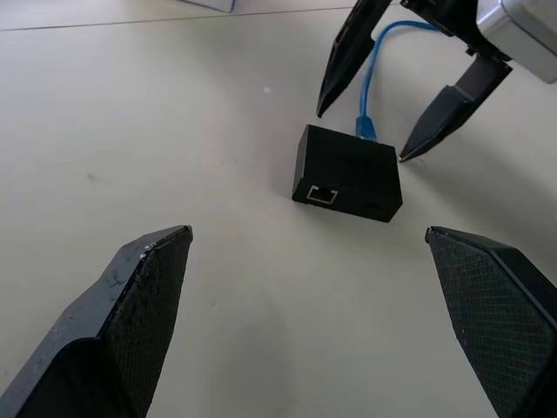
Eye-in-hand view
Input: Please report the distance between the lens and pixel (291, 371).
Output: 12.4 centimetres.
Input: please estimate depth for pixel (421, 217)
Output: 19.5 centimetres.
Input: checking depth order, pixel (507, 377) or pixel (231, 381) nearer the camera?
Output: Pixel (507, 377).
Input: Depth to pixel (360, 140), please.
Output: 19.6 centimetres.
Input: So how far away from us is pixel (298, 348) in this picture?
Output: 13.0 centimetres.
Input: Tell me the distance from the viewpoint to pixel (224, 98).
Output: 21.0 centimetres.
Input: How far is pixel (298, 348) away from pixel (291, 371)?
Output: 0.9 centimetres.
